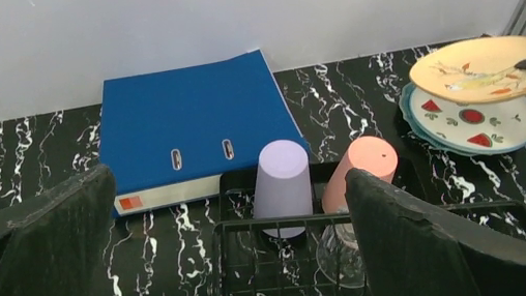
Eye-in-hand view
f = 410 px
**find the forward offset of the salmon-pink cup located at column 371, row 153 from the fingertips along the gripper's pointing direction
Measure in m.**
0.217 meters

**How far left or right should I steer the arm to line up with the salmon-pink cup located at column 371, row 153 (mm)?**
Right by 168 millimeters

